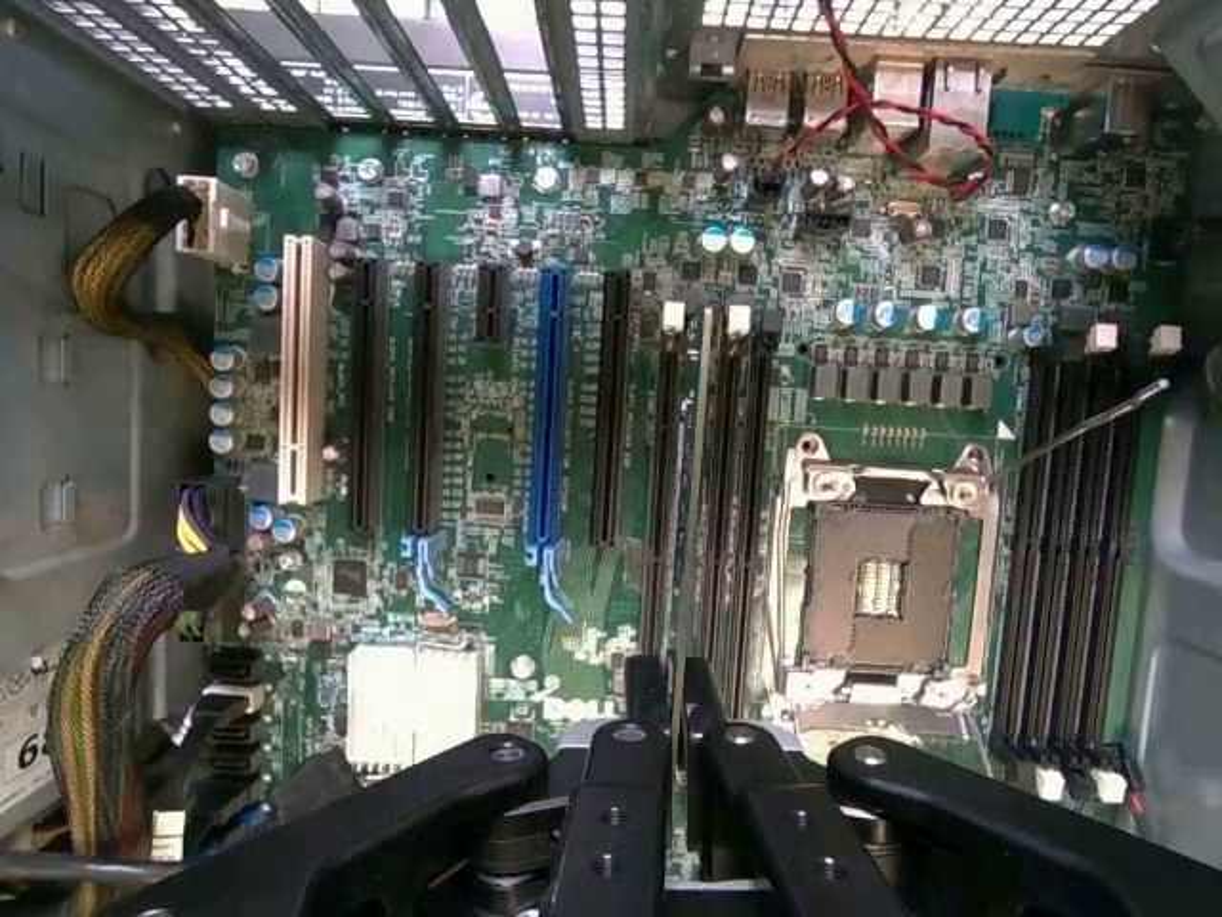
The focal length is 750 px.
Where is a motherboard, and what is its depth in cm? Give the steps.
Pixel: (566, 409)
Endpoints: (210, 440), (1149, 428)
Size in the image = √((1149 - 210)² + (440 - 428)²) = 939 px
Physical size ≈ 31.6 cm
Distance = focal length · physical size / size in the image = 750 · 31.6 / 939 = 25.2 cm
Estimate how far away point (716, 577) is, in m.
0.255
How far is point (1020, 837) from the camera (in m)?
0.084
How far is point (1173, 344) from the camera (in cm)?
23.1
